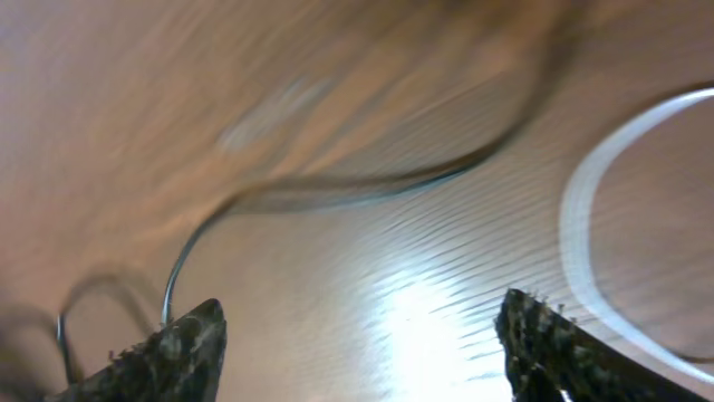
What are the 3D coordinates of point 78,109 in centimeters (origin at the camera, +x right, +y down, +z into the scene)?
(-21.5, -7.0, 28.0)

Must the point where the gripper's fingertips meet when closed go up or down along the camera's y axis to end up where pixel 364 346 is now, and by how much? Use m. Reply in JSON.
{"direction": "down", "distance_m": 0.066}

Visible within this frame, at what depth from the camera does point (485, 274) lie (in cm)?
21.2

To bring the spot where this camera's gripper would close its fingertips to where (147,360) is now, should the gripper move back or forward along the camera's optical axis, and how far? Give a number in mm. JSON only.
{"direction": "back", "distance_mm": 31}

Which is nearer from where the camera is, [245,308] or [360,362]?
[360,362]

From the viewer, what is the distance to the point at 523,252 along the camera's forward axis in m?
0.203

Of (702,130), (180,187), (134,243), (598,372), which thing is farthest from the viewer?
(134,243)

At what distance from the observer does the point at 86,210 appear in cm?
30.2

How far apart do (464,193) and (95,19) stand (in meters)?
0.282

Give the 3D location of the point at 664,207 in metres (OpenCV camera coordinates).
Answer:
(0.154, 0.004, 0.177)

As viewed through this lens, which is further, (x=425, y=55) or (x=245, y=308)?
(x=245, y=308)

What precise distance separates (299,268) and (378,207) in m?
0.073

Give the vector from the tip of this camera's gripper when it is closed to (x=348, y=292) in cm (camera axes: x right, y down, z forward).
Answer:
(-0.3, 2.7, 14.7)

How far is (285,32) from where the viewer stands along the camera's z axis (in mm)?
217

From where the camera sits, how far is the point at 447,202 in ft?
0.688

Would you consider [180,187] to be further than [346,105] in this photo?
Yes

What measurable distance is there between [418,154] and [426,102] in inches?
1.16

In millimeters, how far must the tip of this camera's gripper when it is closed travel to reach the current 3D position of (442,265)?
135

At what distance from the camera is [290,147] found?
23.2cm

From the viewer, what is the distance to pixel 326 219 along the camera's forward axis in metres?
0.236

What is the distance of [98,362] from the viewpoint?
1.118ft

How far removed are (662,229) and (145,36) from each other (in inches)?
13.03

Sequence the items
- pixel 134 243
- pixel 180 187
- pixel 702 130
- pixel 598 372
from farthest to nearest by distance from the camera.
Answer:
pixel 134 243, pixel 180 187, pixel 702 130, pixel 598 372

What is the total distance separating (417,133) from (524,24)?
0.246ft

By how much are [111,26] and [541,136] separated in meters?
0.292

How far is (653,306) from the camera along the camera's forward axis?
0.617ft

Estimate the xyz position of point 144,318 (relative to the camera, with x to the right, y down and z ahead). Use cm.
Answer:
(-18.0, 10.2, 30.8)
